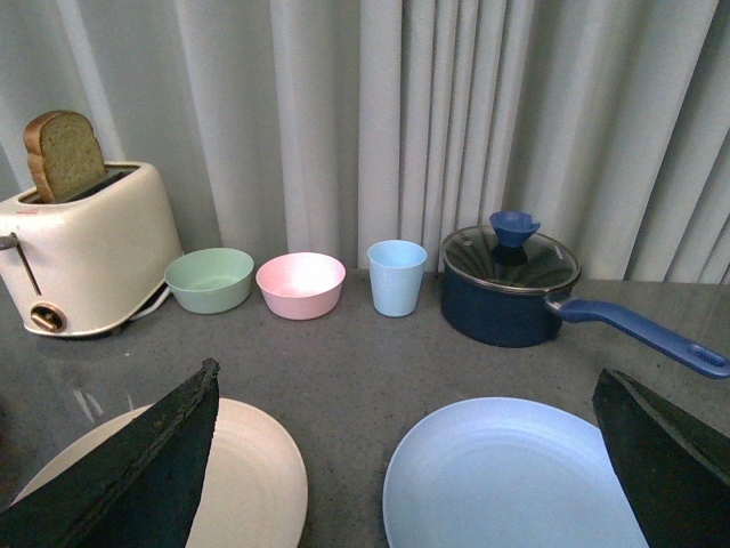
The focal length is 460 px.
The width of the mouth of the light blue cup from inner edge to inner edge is 2.8 inches.
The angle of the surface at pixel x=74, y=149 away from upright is 3°.
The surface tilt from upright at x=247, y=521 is 86°.
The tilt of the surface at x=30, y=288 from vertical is 1°.
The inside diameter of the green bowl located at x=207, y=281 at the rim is 4.2 inches.
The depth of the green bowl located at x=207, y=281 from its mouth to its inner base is 1.4 inches.
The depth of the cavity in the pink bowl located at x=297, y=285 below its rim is 1.5 inches.
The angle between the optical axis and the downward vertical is 59°.
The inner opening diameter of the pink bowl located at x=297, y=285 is 4.1 inches.
